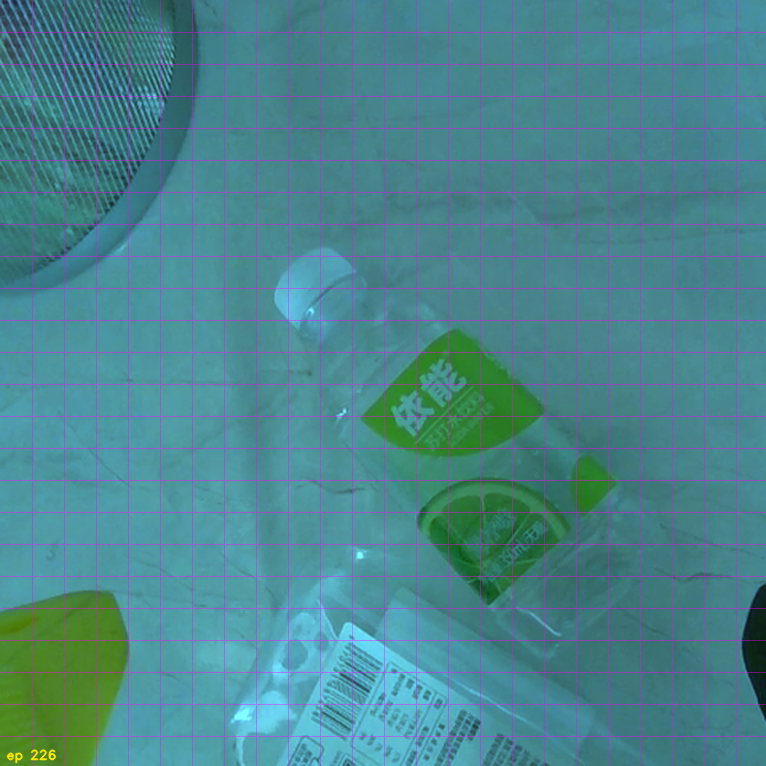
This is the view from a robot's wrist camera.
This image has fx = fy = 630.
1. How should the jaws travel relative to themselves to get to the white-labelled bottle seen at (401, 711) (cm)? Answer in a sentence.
In gripper coordinates, the offset from the fingertips to the white-labelled bottle seen at (401, 711) is 0.9 centimeters left, 10.7 centimeters down and 6.4 centimeters forward.
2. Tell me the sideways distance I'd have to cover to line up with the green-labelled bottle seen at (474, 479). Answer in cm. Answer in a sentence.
The left/right displacement of the green-labelled bottle seen at (474, 479) relative to the tool tip is 1.3 centimeters right.
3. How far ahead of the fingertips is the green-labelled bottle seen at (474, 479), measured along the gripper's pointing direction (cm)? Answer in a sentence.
In the gripper's forward direction, the gap from the tips to the green-labelled bottle seen at (474, 479) measures 9.2 centimeters.
